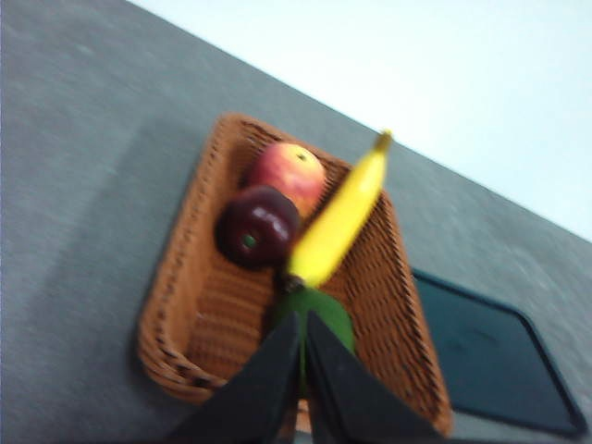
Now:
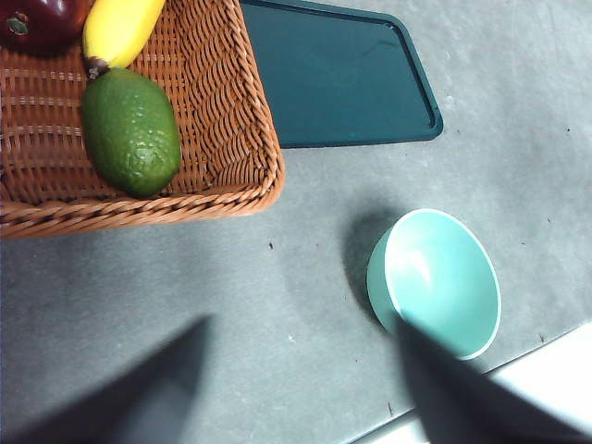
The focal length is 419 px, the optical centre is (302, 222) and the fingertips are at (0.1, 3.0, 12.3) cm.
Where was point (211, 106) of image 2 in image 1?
[372, 342]
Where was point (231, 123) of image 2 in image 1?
[393, 361]
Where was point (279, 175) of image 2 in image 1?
[448, 421]
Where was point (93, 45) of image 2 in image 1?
[298, 268]
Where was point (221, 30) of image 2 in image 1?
[391, 282]
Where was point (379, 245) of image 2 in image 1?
out of view
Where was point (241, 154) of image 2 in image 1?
[402, 394]
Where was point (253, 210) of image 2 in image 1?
out of view
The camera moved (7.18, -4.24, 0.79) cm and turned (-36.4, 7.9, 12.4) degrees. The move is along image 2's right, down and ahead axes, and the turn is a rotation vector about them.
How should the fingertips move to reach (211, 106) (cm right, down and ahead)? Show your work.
Match in image 1: (372, 342)
Lens distortion: small
With the camera's turn undone = (372, 342) rotated by (36.4, -7.9, -12.4) degrees = (308, 56)
Disparity in x = 308 - 211 = 97 px
Pixels from centre = 308 - 302 = 6 px
Depth = (focal length × move right - pixels from centre × move ahead) / disparity = (419 × 7.18 - 6 × 0.79) / 97 = (3008.42 - 4.74) / 97 = 3003.68 / 97 = 31.0 cm
Right of the camera = (x - centre x) × depth / focal length = (211 - 302) × 31.0 / 419 = -6.7 cm
Down from the camera = (y - centre y) × depth / focal length = (106 - 222) × 31.0 / 419 = -8.6 cm
Offset = (right, down, depth) - fingertips = (-6.7, -8.6, 31.0) - (0.1, 3.0, 12.3) = (-6.8, -11.6, 18.7) cm
Would the fingertips close on that exact spot? no
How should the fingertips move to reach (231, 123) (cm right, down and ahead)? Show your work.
Match in image 1: (393, 361)
Lens distortion: small
With the camera's turn undone = (393, 361) rotated by (36.4, -7.9, -12.4) degrees = (331, 70)
Disparity in x = 331 - 231 = 100 px
Pixels from centre = 331 - 302 = 29 px
Depth = (focal length × move right - pixels from centre × move ahead) / disparity = (419 × 7.18 - 29 × 0.79) / 100 = (3008.42 - 22.91) / 100 = 2985.51 / 100 = 29.9 cm
Right of the camera = (x - centre x) × depth / focal length = (231 - 302) × 29.9 / 419 = -5.1 cm
Down from the camera = (y - centre y) × depth / focal length = (123 - 222) × 29.9 / 419 = -7.1 cm
Offset = (right, down, depth) - fingertips = (-5.1, -7.1, 29.9) - (0.1, 3.0, 12.3) = (-5.2, -10.1, 17.6) cm
Would the fingertips close on that exact spot? no
